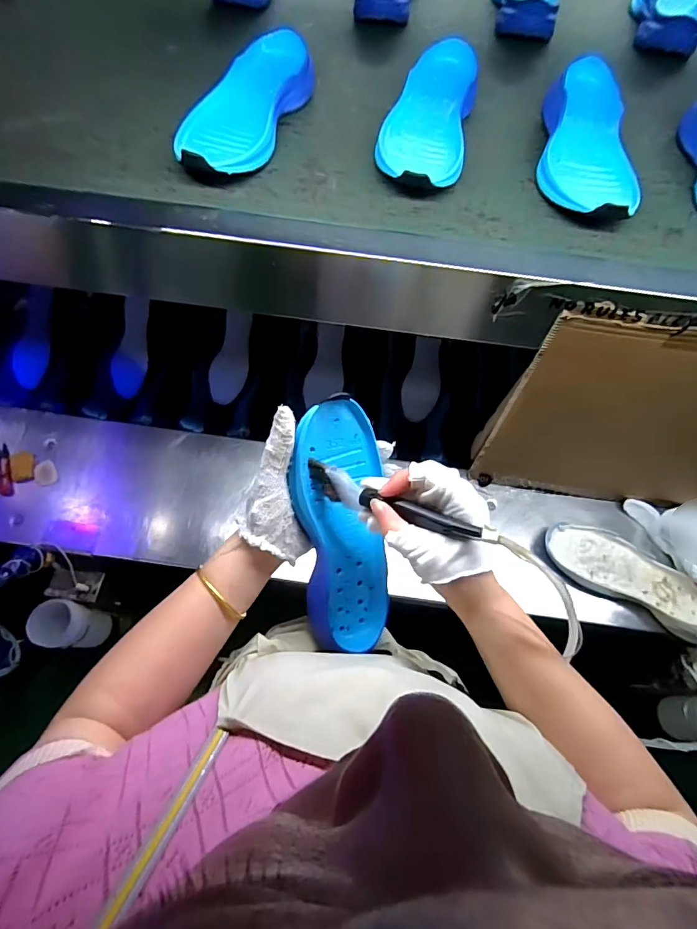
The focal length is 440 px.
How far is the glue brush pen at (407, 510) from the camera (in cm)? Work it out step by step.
Opposite edges: (308, 467), (483, 540)
Real span across the view ~ 15.0 cm
Apparent span = sqrt((483 - 308)**2 + (540 - 467)**2) = 190 px
Depth = focal length * real span / apparent span = 440 * 15.0 / 190 = 34.7 cm
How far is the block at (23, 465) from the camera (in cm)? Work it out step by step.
Opposite edges: (23, 451), (23, 483)
Real span across the view ~ 5.4 cm
Apparent span = 483 - 451 = 32 px
Depth = focal length * real span / apparent span = 440 * 5.4 / 32 = 74.2 cm
